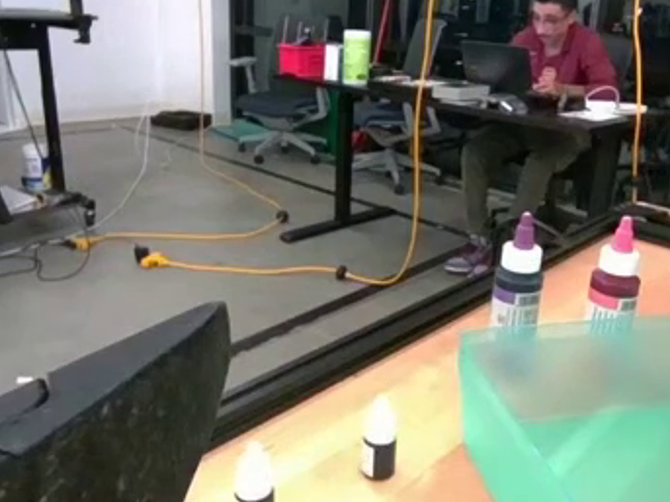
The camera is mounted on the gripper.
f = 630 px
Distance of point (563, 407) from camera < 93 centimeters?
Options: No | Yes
Yes
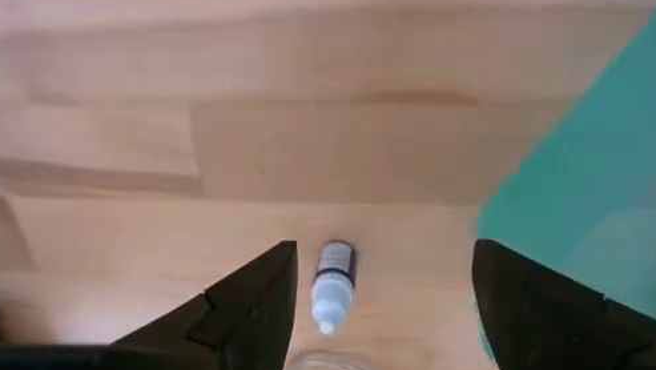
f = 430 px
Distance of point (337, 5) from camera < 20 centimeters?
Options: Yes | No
Yes
